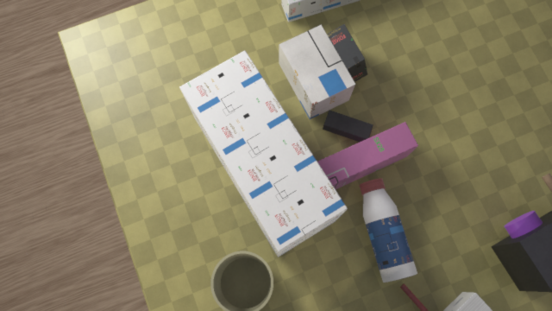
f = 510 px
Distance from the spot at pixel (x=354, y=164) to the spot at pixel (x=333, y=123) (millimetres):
76
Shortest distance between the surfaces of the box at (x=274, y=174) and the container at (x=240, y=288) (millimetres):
16
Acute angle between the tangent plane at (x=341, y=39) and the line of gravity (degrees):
75
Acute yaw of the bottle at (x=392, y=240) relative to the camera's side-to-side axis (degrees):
75
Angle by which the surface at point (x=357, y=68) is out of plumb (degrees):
0
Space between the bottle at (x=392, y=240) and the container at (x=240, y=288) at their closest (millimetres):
127
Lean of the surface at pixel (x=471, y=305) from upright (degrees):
89
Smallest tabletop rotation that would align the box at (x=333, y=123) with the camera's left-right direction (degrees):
20
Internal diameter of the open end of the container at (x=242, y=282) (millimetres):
65
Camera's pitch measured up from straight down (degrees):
14
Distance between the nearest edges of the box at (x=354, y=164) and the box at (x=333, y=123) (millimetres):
4
